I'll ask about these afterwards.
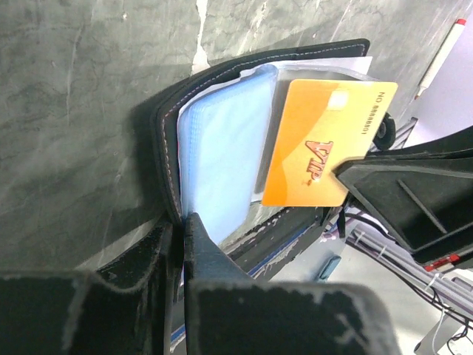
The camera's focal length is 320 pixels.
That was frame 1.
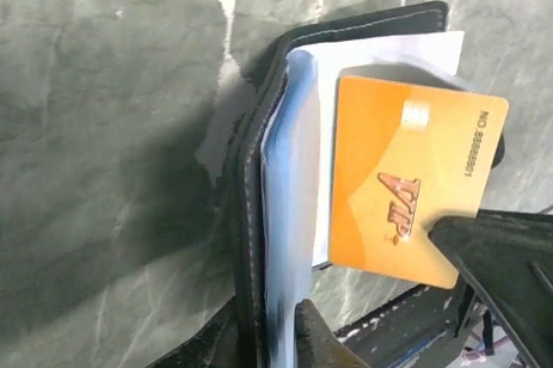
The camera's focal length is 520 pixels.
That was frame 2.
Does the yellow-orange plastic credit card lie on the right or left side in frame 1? right
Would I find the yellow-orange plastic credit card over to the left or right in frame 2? right
